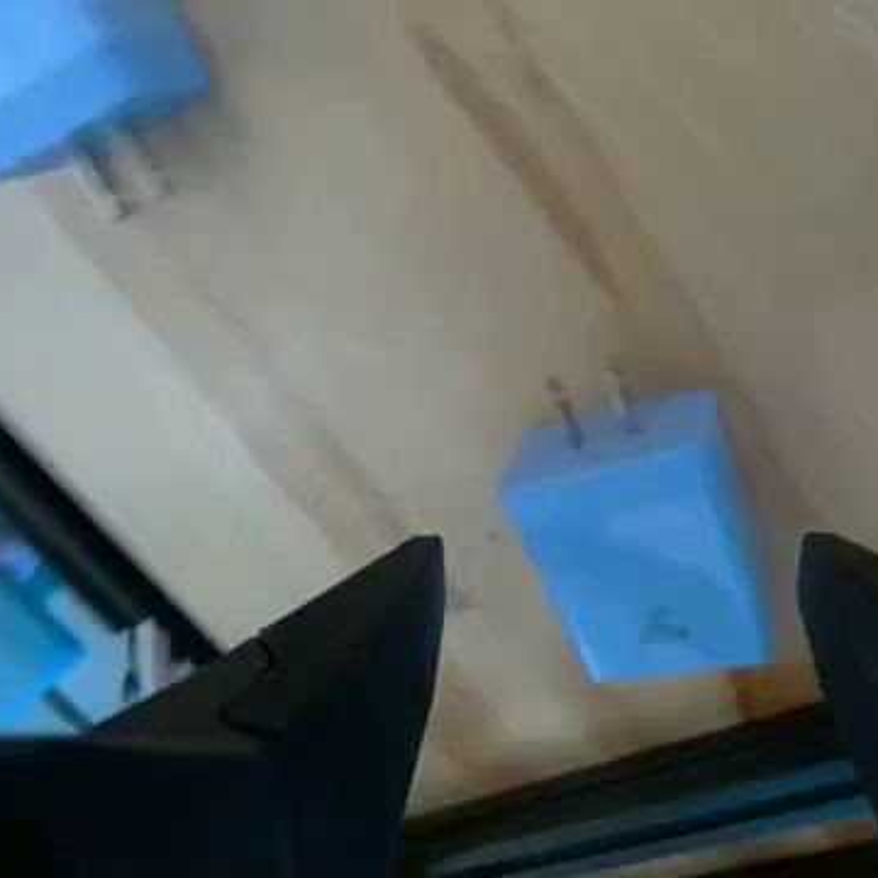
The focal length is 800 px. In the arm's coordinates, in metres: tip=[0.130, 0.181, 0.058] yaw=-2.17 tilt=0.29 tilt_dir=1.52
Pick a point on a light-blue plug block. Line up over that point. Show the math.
Light-blue plug block: at (623, 503)
Where the gripper would land: (690, 363)
Offset right in the image: about -0.009 m
Offset up in the image: about -0.017 m
Image right, in the arm's axes = (cos(yaw), sin(yaw)) = (cos(-2.17), sin(-2.17)) = (-0.564, -0.826)
Image up, in the arm's axes = (-sin(yaw), cos(yaw)) = (0.826, -0.564)
Move = offset right * image right + offset up * image up = -0.009 * (-0.564, -0.826) + (-0.017) * (0.826, -0.564) = (-0.009, 0.017) m
Goal = tip + move = (0.130, 0.181) + (-0.009, 0.017) = (0.121, 0.198) m
Distance to move = sqrt((-0.009)^2 + 0.017^2) = 0.019 m
Already lined up (within 0.02 m)? 0.019 < 0.02, so yes
